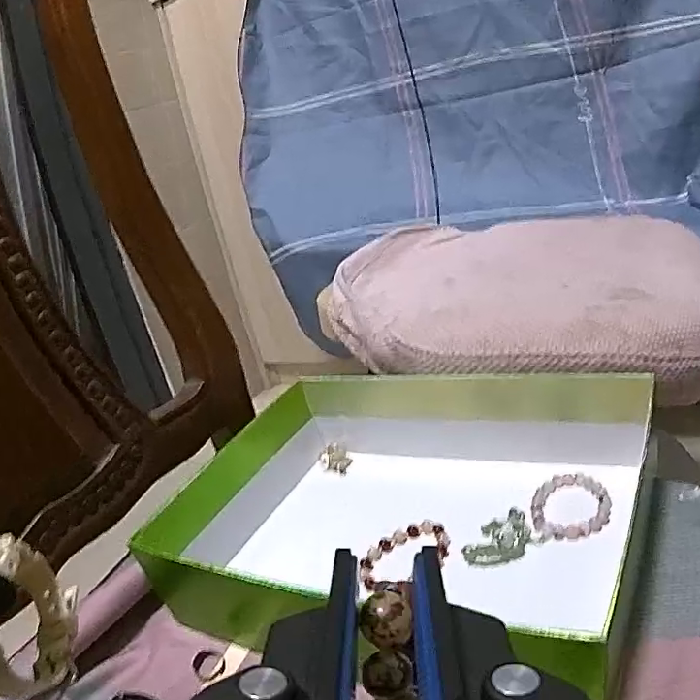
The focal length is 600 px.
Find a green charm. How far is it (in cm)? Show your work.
Pixel: (508, 536)
Opposite edges: (469, 563), (529, 523)
Size in the image = sqrt((529 - 469)^2 + (563 - 523)^2) = 72 px
Actual size: about 4.4 cm
Depth = focal length * actual size / size in the image = 600 * 4.4 / 72 = 36.7 cm
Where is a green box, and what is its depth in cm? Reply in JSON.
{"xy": [239, 554], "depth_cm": 41.0}
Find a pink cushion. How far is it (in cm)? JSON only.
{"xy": [611, 291], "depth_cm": 47.1}
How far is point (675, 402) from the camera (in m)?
0.420
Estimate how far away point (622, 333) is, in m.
0.406
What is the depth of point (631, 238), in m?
0.589
